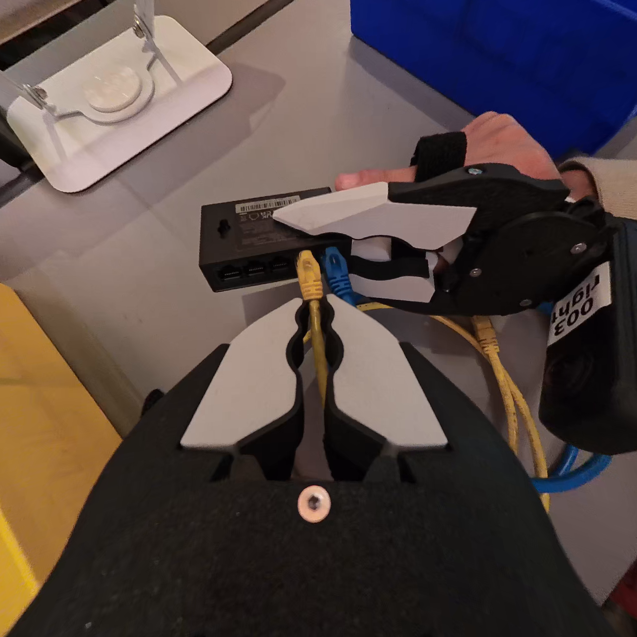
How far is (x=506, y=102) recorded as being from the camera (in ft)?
0.787

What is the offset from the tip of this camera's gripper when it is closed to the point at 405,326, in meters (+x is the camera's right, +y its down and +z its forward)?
(0.074, 0.017, 0.079)

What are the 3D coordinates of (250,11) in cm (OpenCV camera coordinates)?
(-8.2, -37.4, 32.6)

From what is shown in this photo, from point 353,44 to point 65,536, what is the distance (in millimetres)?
476

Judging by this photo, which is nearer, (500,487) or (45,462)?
(500,487)

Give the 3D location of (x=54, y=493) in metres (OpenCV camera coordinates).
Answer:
(-0.133, 0.088, 0.135)

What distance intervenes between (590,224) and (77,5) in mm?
2452

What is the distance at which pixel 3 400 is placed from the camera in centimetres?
15.3

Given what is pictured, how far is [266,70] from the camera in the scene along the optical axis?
0.989 feet

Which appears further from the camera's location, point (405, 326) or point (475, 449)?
point (405, 326)

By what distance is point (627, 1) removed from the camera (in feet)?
0.872

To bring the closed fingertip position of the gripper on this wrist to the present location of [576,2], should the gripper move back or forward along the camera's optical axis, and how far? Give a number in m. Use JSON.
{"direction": "forward", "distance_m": 0.025}

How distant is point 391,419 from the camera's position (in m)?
0.068

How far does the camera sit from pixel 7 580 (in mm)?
191

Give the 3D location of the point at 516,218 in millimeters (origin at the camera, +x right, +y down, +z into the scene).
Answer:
(91, -46, 122)

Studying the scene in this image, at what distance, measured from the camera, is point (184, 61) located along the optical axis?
30.6 centimetres

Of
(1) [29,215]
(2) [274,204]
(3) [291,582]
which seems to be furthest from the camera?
(1) [29,215]

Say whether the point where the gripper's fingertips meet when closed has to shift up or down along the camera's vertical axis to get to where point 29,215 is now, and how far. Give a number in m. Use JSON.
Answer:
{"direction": "up", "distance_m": 0.095}

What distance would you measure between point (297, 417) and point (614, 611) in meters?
0.331

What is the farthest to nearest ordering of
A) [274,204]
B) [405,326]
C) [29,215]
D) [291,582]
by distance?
[29,215] > [405,326] > [274,204] > [291,582]

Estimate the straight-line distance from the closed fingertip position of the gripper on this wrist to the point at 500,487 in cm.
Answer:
10.6

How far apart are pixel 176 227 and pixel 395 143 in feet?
0.761

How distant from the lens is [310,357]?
22.1cm

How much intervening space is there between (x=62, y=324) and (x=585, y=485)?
435 mm

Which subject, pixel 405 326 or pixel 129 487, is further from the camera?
pixel 405 326

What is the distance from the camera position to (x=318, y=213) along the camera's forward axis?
0.455 ft

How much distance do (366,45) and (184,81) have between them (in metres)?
0.208
